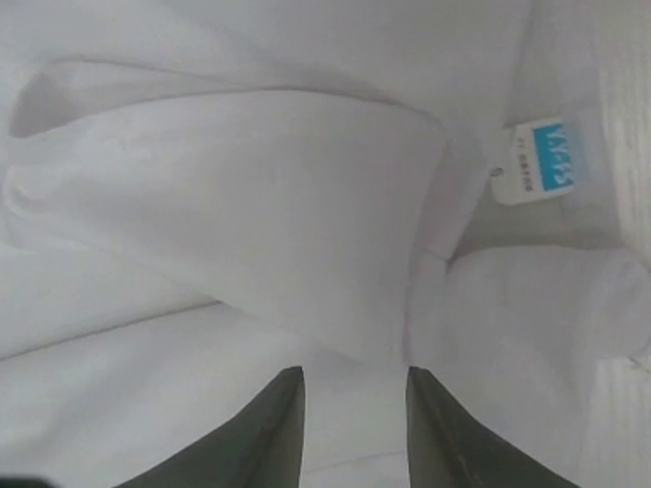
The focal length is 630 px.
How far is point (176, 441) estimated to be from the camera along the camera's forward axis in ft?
0.899

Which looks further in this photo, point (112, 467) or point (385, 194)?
point (112, 467)

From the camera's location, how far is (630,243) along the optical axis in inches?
8.13

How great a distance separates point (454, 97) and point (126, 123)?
0.122m

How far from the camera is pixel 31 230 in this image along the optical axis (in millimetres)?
270

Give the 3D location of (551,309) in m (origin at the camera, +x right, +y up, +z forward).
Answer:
(0.078, -0.023, 0.212)

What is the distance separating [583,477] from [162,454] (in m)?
0.179

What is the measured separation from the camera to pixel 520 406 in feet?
0.743

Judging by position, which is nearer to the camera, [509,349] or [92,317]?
[509,349]

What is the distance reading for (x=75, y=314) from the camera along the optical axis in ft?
0.908

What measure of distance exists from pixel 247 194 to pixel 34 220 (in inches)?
3.63

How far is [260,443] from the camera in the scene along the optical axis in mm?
94

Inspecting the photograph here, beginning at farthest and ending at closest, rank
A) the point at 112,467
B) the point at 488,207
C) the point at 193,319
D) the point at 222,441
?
the point at 112,467 > the point at 193,319 > the point at 488,207 > the point at 222,441

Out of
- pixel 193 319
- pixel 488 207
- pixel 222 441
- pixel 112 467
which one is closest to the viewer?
pixel 222 441

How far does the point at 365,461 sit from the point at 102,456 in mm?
125

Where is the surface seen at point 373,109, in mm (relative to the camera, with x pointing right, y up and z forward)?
(17, 46, 223)

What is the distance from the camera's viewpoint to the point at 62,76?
0.254 m

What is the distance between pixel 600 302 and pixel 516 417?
0.056 metres

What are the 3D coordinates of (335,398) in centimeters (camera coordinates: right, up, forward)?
(0.4, -6.2, 24.9)

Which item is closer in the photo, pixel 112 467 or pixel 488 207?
pixel 488 207

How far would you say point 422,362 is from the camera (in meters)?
0.235

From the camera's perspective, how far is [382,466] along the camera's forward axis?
0.818 ft

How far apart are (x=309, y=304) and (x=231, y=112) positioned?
0.249ft
